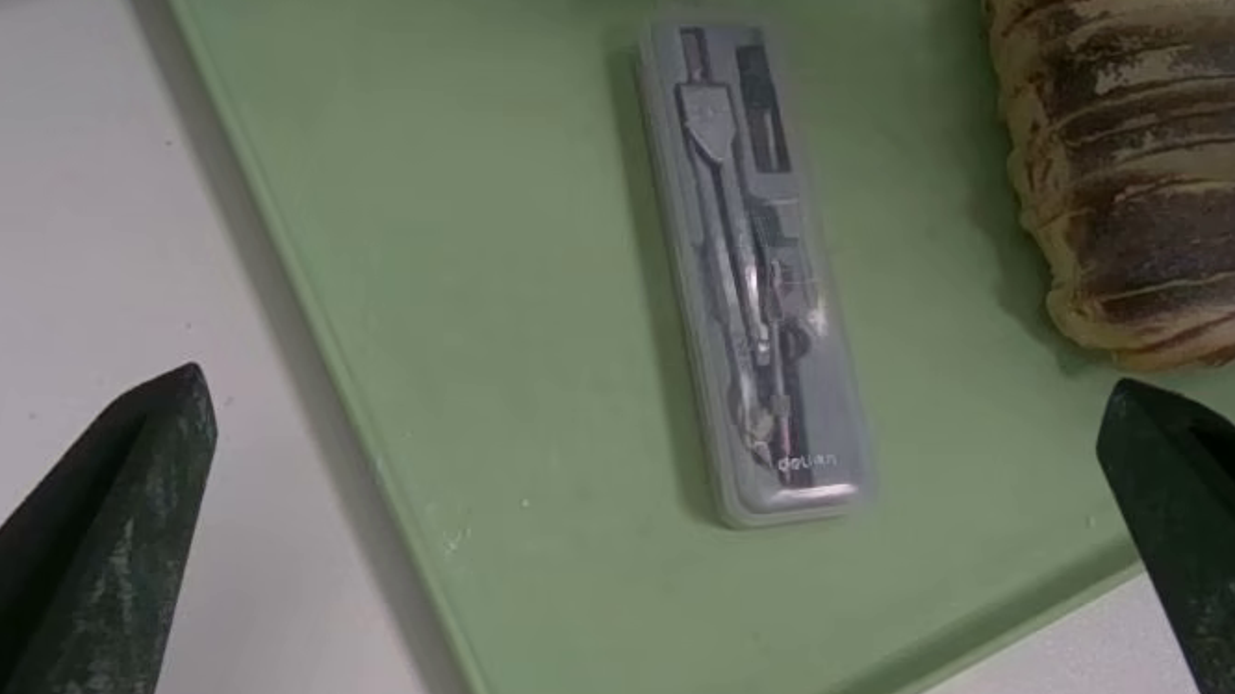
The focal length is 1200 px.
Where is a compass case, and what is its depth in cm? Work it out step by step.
Position in the image: (757, 273)
Edges: (700, 20), (801, 518)
Size in the image = sqrt((801 - 700)^2 + (518 - 20)^2) = 508 px
Actual size ≈ 12.1 cm
Distance from the camera = focal length * actual size / size in the image = 1200 * 12.1 / 508 = 28.6 cm
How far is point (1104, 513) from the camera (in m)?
0.292
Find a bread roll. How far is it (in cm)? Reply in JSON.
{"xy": [1139, 88], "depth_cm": 27.8}
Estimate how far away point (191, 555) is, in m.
0.246
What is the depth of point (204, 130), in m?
0.269
